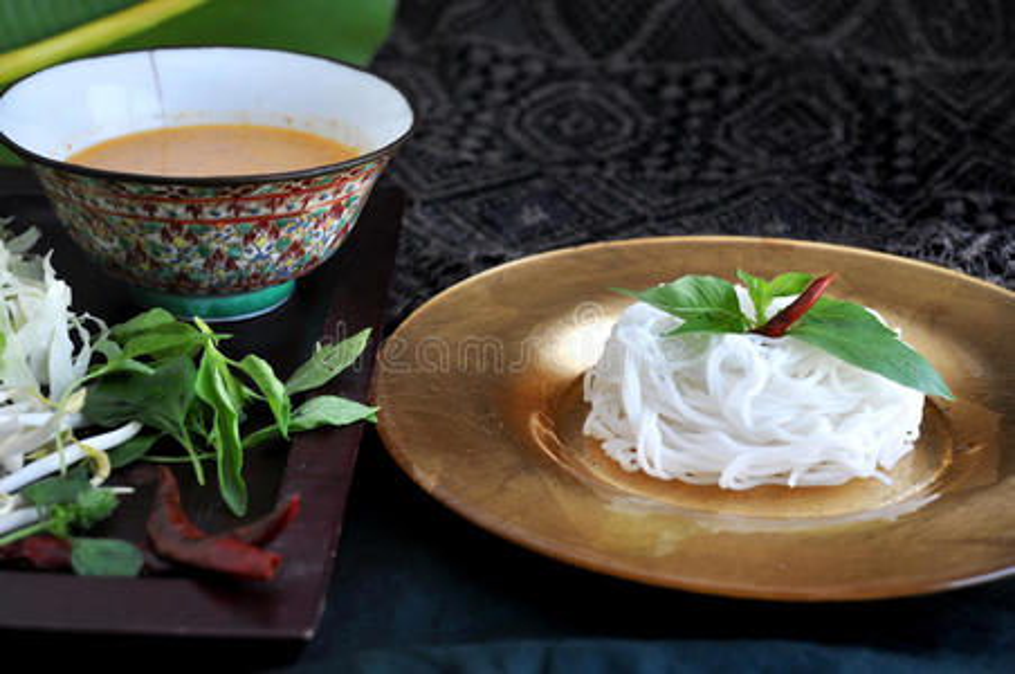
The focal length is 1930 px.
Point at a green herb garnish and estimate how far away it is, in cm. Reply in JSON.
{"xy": [798, 324], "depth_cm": 65.7}
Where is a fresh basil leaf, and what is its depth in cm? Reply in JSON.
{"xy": [223, 425], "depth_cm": 62.0}
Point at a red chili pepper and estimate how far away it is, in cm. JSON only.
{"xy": [214, 547], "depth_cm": 55.5}
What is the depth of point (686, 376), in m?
0.664
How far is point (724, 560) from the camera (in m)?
0.568
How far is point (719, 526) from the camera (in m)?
0.588
